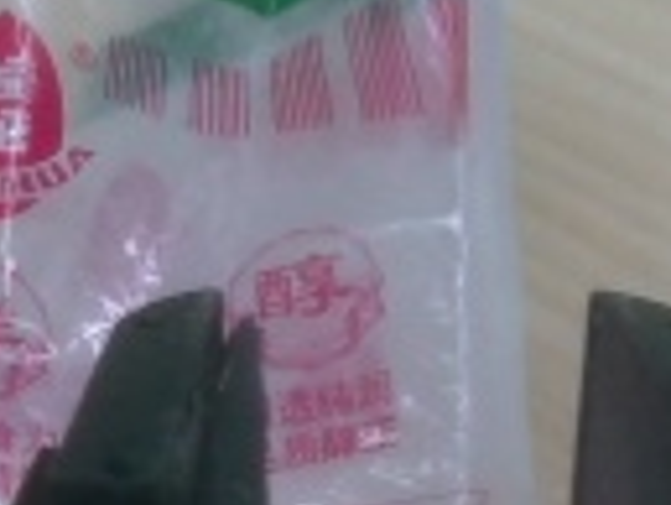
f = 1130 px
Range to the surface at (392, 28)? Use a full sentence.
Looking through the camera, the surface at (392, 28) is about 16.0 centimeters away.

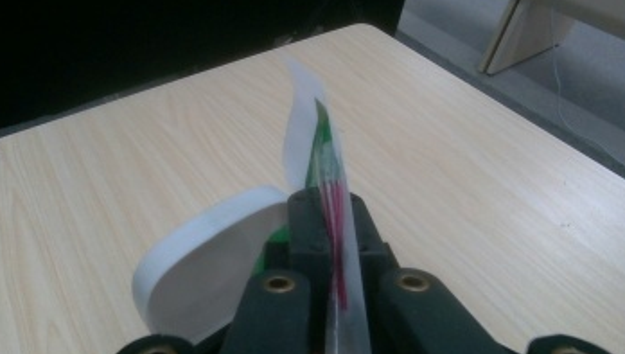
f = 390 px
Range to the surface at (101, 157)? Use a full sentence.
Looking through the camera, the surface at (101, 157) is about 38.6 centimeters away.

